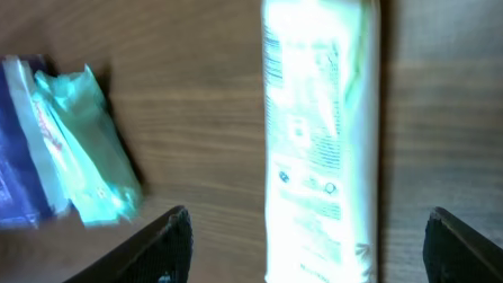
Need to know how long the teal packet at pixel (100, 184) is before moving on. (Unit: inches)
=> 4.6
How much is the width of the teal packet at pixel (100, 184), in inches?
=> 2.0
